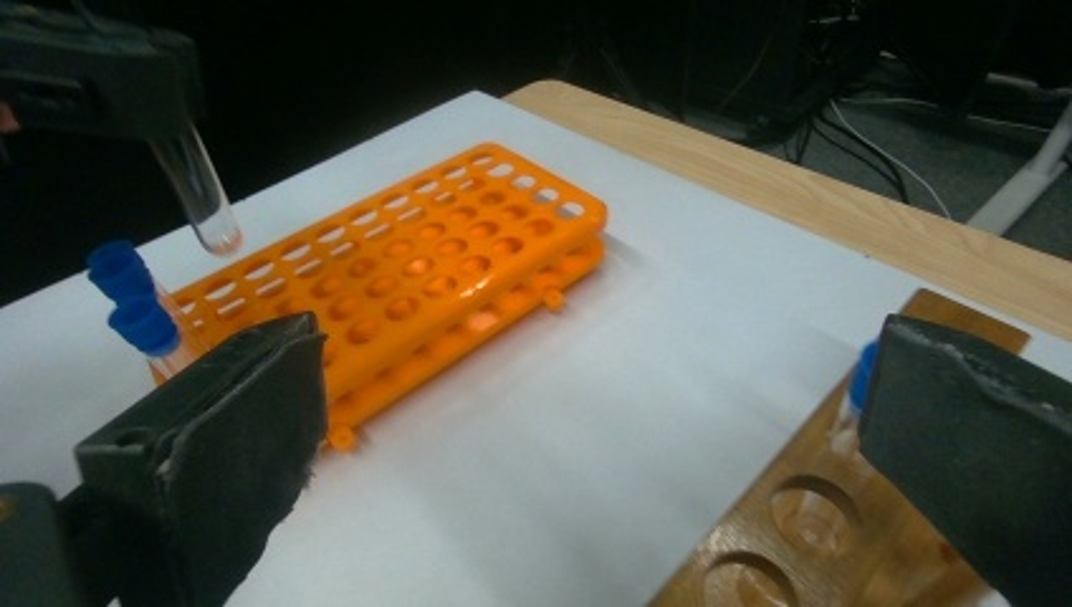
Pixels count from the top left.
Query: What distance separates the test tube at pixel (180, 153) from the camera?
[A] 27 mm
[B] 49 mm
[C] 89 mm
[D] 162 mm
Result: [D]
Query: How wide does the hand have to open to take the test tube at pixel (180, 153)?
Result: 12 mm
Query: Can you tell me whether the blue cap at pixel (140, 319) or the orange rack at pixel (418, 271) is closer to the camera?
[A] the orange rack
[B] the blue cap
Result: [B]
